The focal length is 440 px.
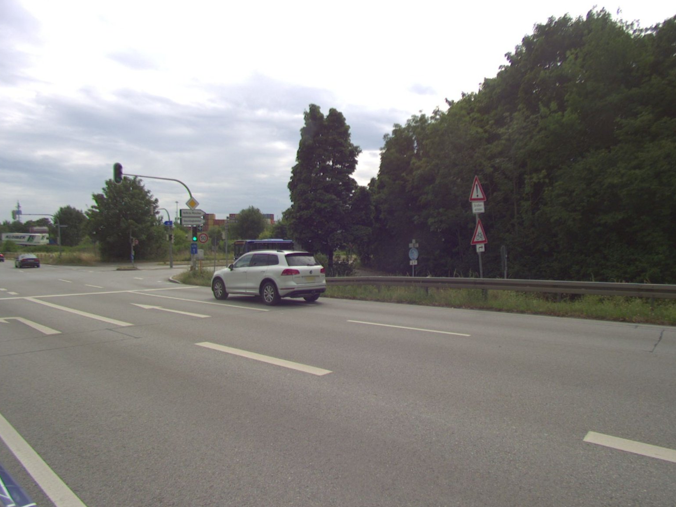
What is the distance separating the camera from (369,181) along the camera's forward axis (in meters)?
44.6

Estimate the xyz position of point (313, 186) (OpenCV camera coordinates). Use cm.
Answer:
(-157, -416, 2771)

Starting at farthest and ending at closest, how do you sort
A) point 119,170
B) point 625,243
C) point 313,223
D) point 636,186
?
point 313,223, point 119,170, point 625,243, point 636,186

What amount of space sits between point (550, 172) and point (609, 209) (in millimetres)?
4159

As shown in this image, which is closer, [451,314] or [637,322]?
[637,322]

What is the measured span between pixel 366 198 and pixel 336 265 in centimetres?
1671

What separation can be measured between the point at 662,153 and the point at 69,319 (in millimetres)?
21416

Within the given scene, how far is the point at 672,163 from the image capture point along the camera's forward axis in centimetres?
1799

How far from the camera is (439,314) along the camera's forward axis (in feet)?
36.4

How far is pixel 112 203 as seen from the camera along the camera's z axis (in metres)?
54.3

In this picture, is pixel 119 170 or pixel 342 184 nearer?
pixel 119 170

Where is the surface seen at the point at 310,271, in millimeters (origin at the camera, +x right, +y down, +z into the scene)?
(-774, 488, 12211)

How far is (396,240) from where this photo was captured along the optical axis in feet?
111

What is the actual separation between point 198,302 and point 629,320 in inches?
492

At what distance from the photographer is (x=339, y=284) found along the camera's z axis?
12.7 metres

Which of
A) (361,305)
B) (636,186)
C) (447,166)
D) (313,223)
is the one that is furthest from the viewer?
(313,223)

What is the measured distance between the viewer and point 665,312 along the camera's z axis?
9.49 meters

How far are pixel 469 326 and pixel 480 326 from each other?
0.82 ft

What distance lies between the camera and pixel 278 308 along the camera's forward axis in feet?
42.2

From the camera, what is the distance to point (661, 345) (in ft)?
23.4

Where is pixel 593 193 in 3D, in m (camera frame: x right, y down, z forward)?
(11.36, -2.60, 19.35)

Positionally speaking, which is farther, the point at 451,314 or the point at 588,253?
the point at 588,253

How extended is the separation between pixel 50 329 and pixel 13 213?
51.3 metres
